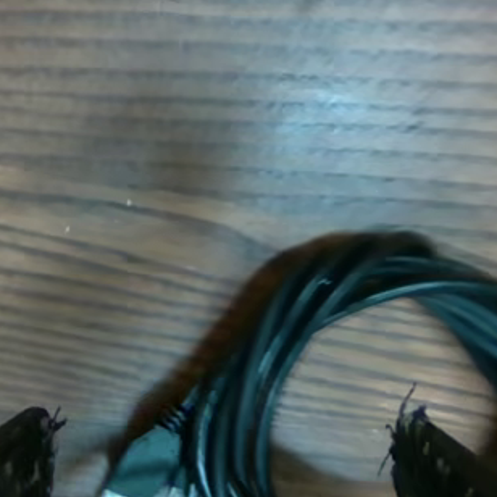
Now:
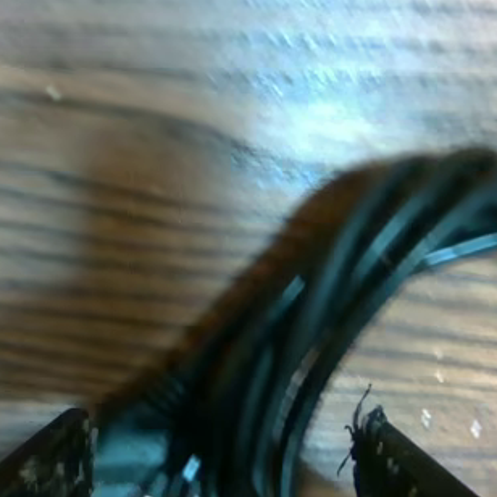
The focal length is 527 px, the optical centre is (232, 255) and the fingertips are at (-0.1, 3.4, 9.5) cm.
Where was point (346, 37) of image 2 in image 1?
[324, 172]
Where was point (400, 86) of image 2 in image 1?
[361, 204]
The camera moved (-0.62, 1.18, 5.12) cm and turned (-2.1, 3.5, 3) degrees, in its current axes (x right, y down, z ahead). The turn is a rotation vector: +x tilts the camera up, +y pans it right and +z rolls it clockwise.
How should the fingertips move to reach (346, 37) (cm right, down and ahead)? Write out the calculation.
Same point in image 1: (324, 172)
Lens distortion: small
Corrected for the turn = (324, 172) rotated by (2.1, -3.5, -3) degrees = (287, 149)
Shift in y = 149 - 37 = 112 px
Pixels from centre = 149 - 255 = -106 px
Depth = (focal length * move down - pixels from centre * move ahead) / shift = (527 * 1.18 - (-106) * 5.12) / 112 = (621.86 - (-542.72)) / 112 = 1164.58 / 112 = 10.4 cm
Right of the camera = (x - centre x) * depth / focal length = (346 - 232) * 10.4 / 527 = 2.2 cm
Down from the camera = (y - centre y) * depth / focal length = (37 - 255) * 10.4 / 527 = -4.3 cm
From the fingertips = (right, down, depth) - fingertips = (2.2, -4.3, 10.4) - (-0.1, 3.4, 9.5) = (2.3, -7.7, 0.9) cm
Is that point where the fingertips would close? no
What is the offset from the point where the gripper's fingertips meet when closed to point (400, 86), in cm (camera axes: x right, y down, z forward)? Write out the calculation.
Same point in image 1: (361, 204)
Lens distortion: small
Corrected for the turn = (361, 204) rotated by (2.1, -3.5, -3) degrees = (325, 179)
Shift in y = 179 - 86 = 93 px
Pixels from centre = 179 - 255 = -76 px
Depth = (focal length * move down - pixels from centre * move ahead) / shift = (527 * 1.18 - (-76) * 5.12) / 93 = (621.86 - (-389.12)) / 93 = 1010.98 / 93 = 10.9 cm
Right of the camera = (x - centre x) * depth / focal length = (400 - 232) * 10.9 / 527 = 3.5 cm
Down from the camera = (y - centre y) * depth / focal length = (86 - 255) * 10.9 / 527 = -3.5 cm
From the fingertips = (right, down, depth) - fingertips = (3.5, -3.5, 10.9) - (-0.1, 3.4, 9.5) = (3.6, -6.9, 1.4) cm
Is that point where the fingertips would close? no
